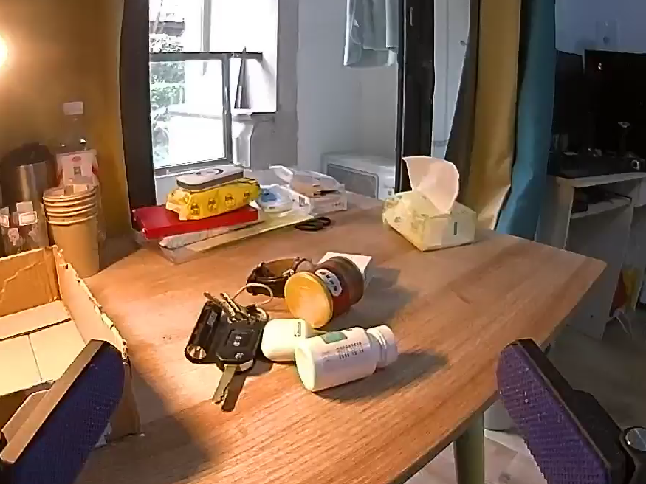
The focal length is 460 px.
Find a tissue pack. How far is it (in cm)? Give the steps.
Position in the image: (428, 214)
Edge pixels: (418, 249), (454, 165)
Size in pixels = sqrt((454 - 418)**2 + (249 - 165)**2) = 91 px
Physical size ~ 12.8 cm
Distance = focal length * physical size / size in pixels = 460 * 12.8 / 91 = 64.7 cm
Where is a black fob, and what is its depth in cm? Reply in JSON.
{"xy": [225, 336], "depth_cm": 40.2}
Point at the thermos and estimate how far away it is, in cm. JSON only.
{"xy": [26, 184], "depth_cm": 55.0}
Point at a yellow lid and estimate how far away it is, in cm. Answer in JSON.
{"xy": [319, 294], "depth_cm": 42.1}
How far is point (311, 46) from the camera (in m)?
2.543
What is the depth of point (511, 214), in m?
1.153
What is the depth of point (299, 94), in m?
2.624
